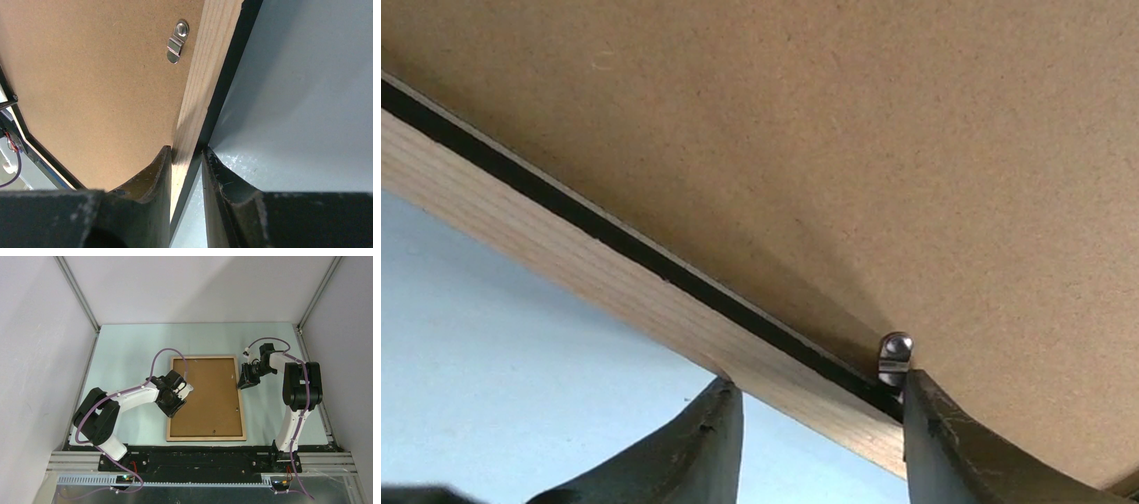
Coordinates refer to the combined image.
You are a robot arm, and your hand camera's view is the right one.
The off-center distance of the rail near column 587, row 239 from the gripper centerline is 5cm to the left.
